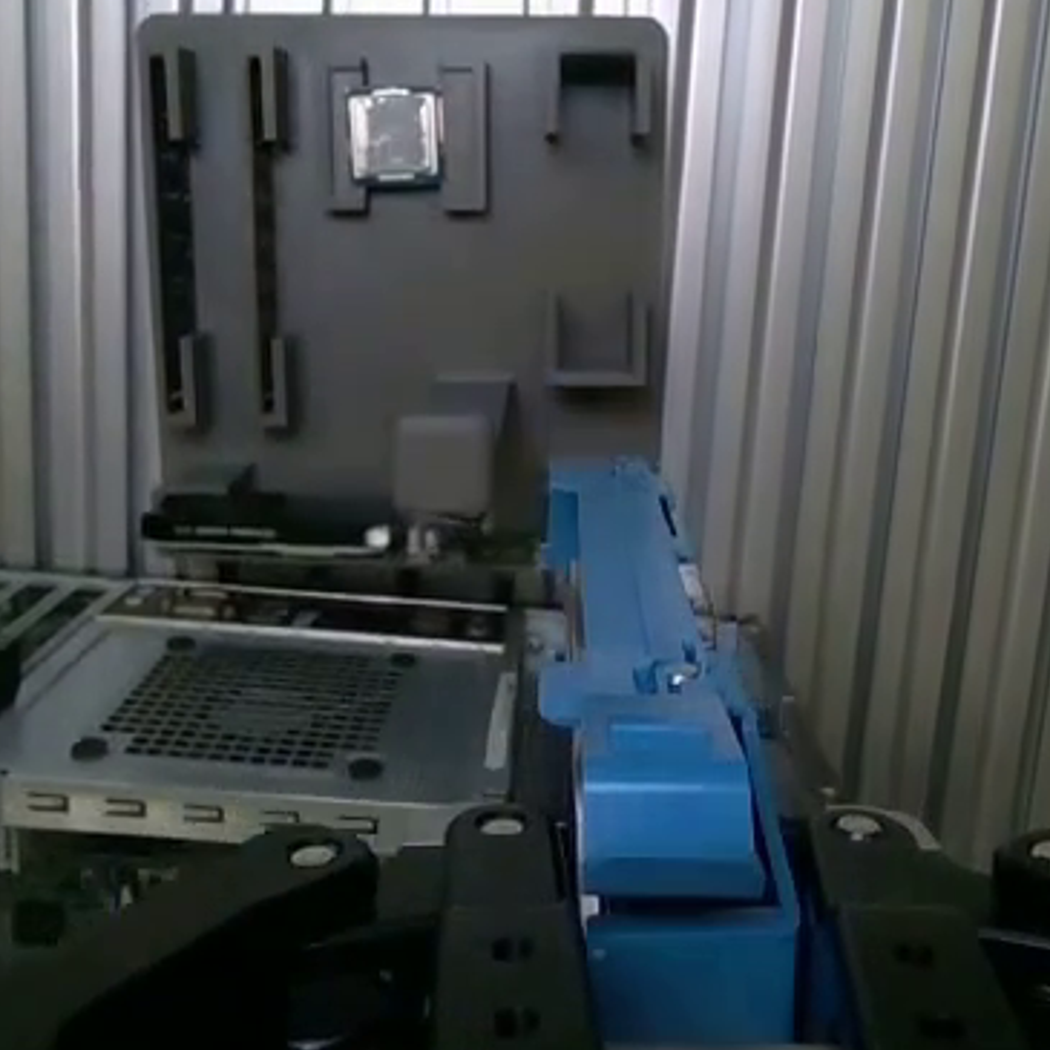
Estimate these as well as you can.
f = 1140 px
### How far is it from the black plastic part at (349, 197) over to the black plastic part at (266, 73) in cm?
Around 5.4 centimetres.

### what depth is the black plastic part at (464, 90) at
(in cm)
Around 43.4 centimetres.

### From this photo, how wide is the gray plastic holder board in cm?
Around 19.9 centimetres.

